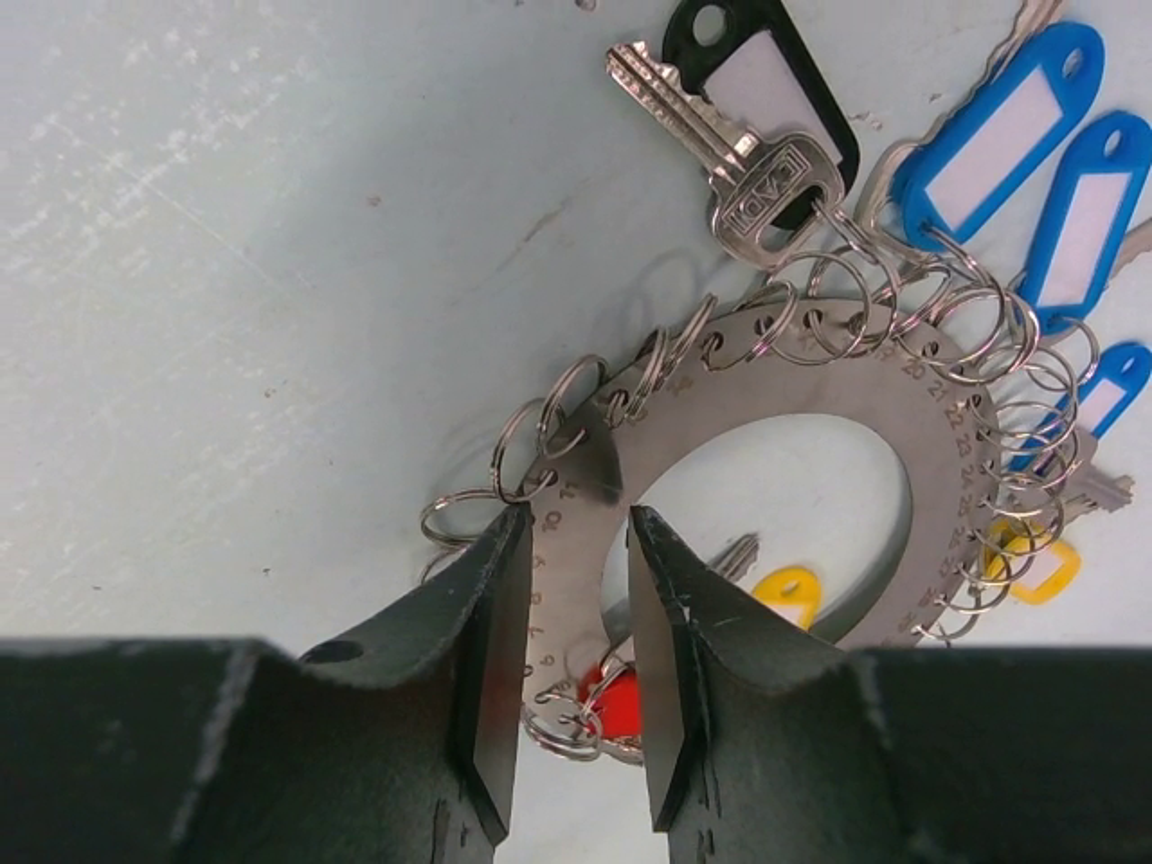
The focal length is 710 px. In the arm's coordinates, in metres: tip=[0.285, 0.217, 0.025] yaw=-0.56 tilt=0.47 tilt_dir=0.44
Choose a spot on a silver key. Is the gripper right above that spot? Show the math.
Silver key: pixel (758, 179)
Where the gripper would land: (569, 496)
Gap right in the image ≈ 0.037 m
Gap up in the image ≈ 0.066 m
Image right, in the arm's axes = (cos(yaw), sin(yaw)) = (cos(-0.56), sin(-0.56)) = (0.847, -0.531)
Image up, in the arm's axes = (-sin(yaw), cos(yaw)) = (0.531, 0.847)
Move = gap right × image right + gap up × image up = 0.037 × (0.847, -0.531) + 0.066 × (0.531, 0.847) = (0.066, 0.036) m
Target = tip + move = (0.285, 0.217) + (0.066, 0.036) = (0.351, 0.253) m
Distance to move = √(0.066² + 0.036²) = 0.075 m
Lined up (within 0.02 m)? 0.075 ≥ 0.02, so no
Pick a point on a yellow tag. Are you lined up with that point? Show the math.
Yellow tag: pixel (789, 593)
Where the gripper would land: (569, 496)
Gap right in the image ≈ 0.063 m
Gap up in the image ≈ -0.046 m
Image right, in the arm's axes = (cos(yaw), sin(yaw)) = (cos(-0.56), sin(-0.56)) = (0.847, -0.531)
Image up, in the arm's axes = (-sin(yaw), cos(yaw)) = (0.531, 0.847)
Move = gap right × image right + gap up × image up = 0.063 × (0.847, -0.531) + (-0.046) × (0.531, 0.847) = (0.029, -0.072) m
Target = tip + move = (0.285, 0.217) + (0.029, -0.072) = (0.314, 0.145) m
Distance to move = √(0.029² + (-0.072)²) = 0.078 m
Lined up (within 0.02 m)? 0.078 ≥ 0.02, so no
